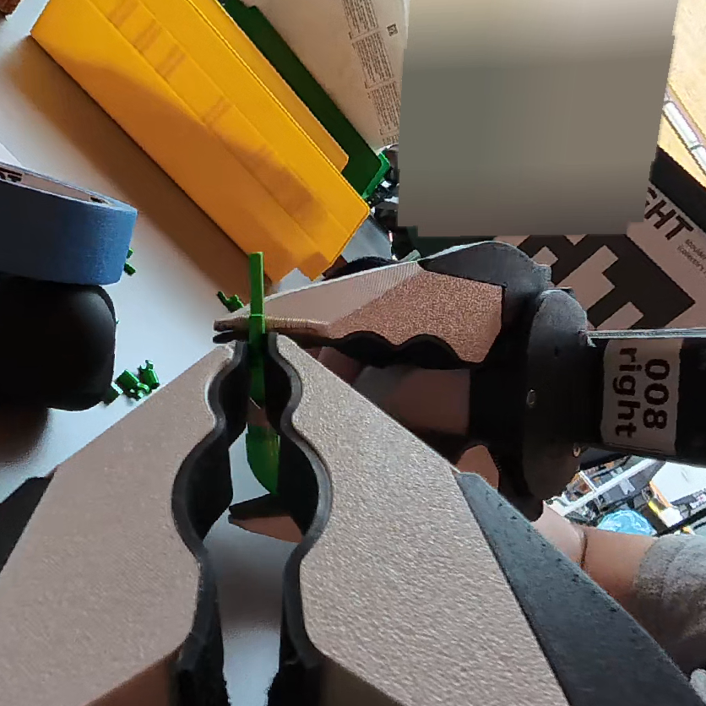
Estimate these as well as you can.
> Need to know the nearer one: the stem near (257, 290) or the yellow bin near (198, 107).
stem
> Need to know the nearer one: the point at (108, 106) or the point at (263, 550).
point at (263, 550)
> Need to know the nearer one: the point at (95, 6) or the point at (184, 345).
point at (184, 345)
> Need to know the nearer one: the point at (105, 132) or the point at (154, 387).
point at (154, 387)
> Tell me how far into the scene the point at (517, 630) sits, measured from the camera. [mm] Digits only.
74
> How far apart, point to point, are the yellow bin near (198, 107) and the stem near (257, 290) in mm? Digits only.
419
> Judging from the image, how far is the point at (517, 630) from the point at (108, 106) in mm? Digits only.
533
